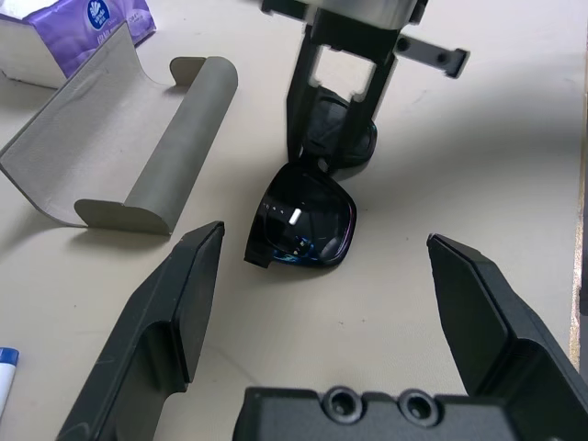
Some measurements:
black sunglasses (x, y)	x=303, y=225
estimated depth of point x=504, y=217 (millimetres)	211
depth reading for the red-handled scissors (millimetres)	Not in view
